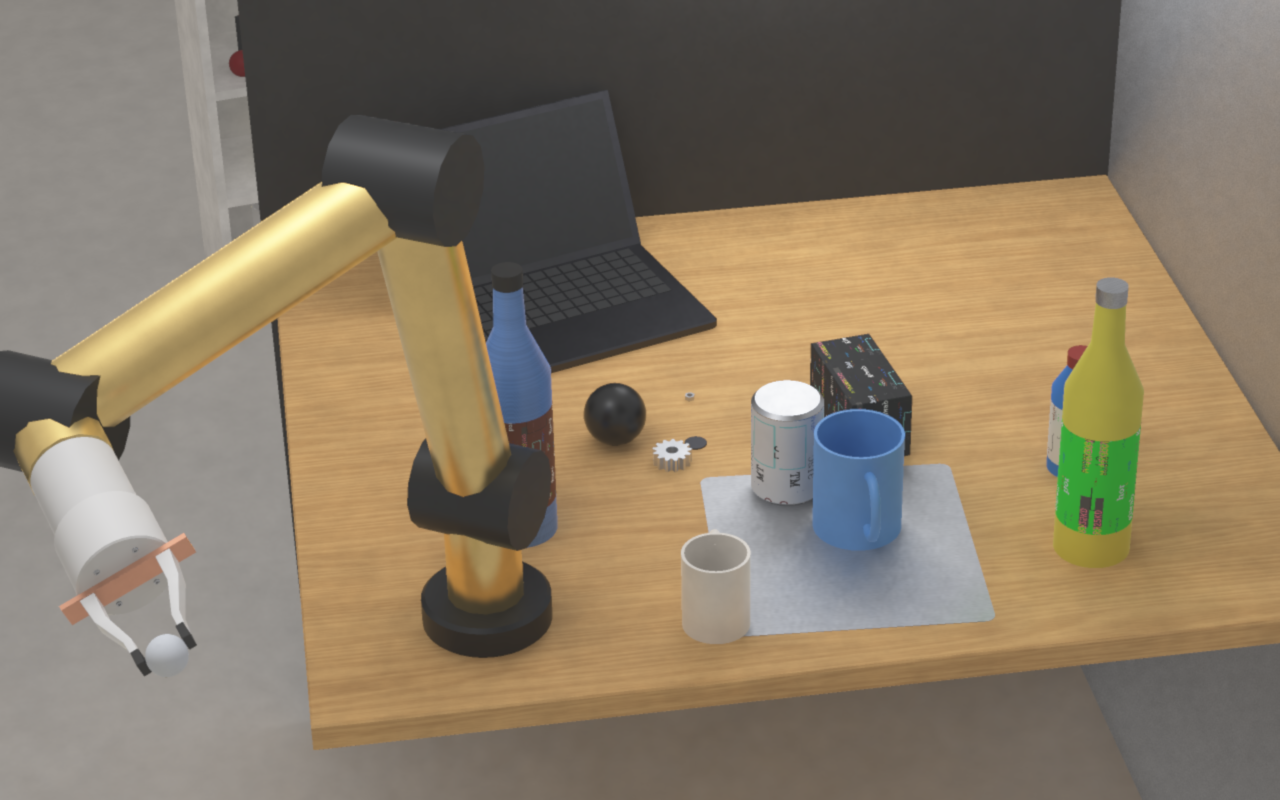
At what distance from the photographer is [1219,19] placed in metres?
2.996

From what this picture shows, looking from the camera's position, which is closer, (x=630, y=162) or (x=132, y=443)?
(x=630, y=162)

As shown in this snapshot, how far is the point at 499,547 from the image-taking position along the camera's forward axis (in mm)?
2628

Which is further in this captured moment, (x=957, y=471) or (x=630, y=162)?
(x=630, y=162)

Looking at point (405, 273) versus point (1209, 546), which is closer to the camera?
point (405, 273)

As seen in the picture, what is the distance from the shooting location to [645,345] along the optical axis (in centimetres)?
313.3

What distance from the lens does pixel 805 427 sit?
2.817 metres

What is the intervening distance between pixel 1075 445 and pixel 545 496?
0.515 meters

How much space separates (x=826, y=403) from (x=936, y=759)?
84.7 centimetres

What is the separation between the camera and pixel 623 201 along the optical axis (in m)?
3.303

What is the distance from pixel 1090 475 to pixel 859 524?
23.5 cm

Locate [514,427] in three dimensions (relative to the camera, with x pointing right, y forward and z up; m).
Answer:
(-0.123, 2.737, -0.027)

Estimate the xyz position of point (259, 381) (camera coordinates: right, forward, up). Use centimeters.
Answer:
(-60.8, 447.6, 3.0)

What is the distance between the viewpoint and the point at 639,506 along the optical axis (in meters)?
2.874

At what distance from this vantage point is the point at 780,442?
111.13 inches

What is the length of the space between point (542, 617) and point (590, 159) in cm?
78.2

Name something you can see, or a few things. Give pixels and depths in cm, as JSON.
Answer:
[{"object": "gear", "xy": [672, 455], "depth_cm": 292.5}, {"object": "ball", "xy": [167, 655], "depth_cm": 211.6}]

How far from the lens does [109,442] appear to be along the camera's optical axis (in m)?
2.289
